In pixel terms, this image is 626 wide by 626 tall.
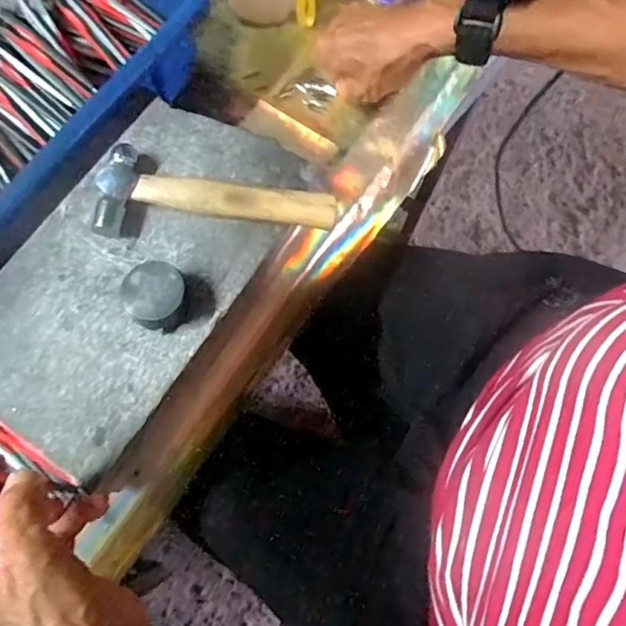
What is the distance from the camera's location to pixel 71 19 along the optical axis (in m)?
0.393

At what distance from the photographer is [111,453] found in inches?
12.15

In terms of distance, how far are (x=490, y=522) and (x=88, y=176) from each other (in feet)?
1.061

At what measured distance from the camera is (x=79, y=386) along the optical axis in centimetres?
30.6

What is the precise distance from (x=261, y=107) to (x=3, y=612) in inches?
14.94

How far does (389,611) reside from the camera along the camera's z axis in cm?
43.4

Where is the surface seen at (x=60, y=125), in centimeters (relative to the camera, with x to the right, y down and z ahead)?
(-17.5, -13.0, 37.3)

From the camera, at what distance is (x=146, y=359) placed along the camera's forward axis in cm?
32.2

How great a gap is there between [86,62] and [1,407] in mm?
255

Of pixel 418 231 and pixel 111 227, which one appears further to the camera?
pixel 418 231

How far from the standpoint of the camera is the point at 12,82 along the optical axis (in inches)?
14.56

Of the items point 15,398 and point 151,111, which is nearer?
point 15,398

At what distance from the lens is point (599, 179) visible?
1.060 meters

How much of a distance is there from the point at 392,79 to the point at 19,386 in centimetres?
31.9

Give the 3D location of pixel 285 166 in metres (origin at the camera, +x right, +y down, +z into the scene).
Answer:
(-0.018, -0.099, 0.363)

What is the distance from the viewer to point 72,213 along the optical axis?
1.144 feet

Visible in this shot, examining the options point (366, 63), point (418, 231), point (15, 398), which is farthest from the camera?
point (418, 231)

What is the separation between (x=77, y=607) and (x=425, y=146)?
0.417 metres

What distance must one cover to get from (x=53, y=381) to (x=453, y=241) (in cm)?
82.0

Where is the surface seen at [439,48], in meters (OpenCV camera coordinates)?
(0.083, -0.173, 0.352)

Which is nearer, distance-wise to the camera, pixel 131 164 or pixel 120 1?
pixel 131 164

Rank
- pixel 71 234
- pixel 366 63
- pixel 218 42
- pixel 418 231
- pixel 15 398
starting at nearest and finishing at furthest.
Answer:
pixel 15 398, pixel 71 234, pixel 366 63, pixel 218 42, pixel 418 231

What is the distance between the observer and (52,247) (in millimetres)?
339
